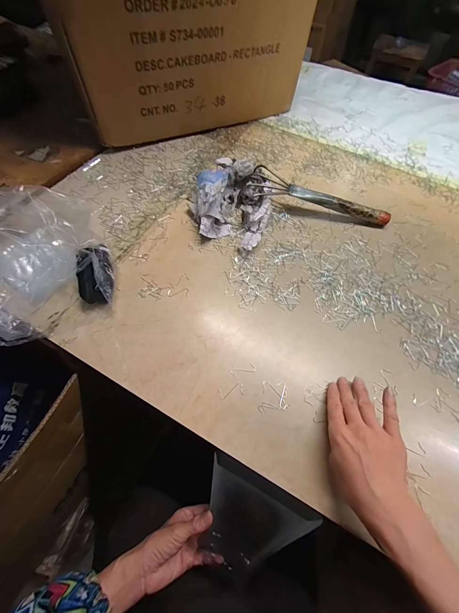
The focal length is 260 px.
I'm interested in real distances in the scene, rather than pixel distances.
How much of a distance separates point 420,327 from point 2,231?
0.67 metres

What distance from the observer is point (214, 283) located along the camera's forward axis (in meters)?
0.46

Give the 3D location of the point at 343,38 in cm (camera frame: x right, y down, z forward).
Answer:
(71.3, -167.1, 163.7)

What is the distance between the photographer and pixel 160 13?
450 mm

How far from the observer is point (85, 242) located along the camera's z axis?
0.43 metres

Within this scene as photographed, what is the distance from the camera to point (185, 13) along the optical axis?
1.519ft

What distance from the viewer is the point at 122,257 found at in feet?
1.56

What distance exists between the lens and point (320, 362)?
1.294ft

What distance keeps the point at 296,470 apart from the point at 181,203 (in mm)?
509

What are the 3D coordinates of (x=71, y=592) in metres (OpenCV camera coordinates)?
(-0.183, 0.330, 0.302)

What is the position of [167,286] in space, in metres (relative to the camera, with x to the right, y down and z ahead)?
(-0.107, -0.035, 0.450)

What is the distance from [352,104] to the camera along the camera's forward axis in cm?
77.5

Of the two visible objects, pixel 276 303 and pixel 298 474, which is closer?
pixel 298 474

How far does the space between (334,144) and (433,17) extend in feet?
6.31

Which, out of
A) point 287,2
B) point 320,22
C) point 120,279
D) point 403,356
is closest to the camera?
point 403,356

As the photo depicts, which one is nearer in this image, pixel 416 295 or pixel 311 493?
pixel 311 493

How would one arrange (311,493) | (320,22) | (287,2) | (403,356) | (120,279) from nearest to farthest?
(311,493), (403,356), (120,279), (287,2), (320,22)

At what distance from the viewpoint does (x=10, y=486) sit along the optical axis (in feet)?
1.17

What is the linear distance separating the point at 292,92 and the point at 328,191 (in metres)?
0.33

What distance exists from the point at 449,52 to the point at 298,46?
6.580 feet

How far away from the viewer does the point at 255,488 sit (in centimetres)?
34.8

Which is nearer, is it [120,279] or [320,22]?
[120,279]

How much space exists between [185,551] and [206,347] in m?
0.30
